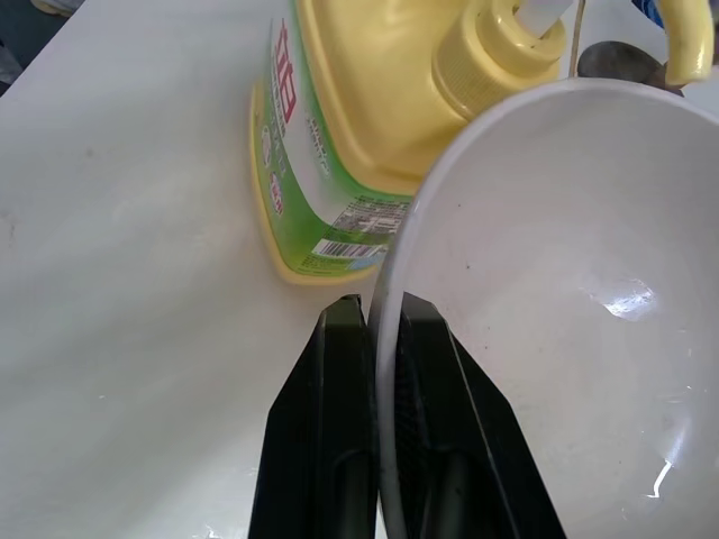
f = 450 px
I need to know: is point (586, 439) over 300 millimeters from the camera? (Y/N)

N

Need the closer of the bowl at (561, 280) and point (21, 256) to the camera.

The bowl at (561, 280)

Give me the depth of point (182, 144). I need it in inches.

10.9 inches

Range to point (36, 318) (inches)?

8.8 inches

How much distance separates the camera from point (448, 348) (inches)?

2.8 inches

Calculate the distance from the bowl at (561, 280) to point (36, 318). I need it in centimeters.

24.2 centimeters

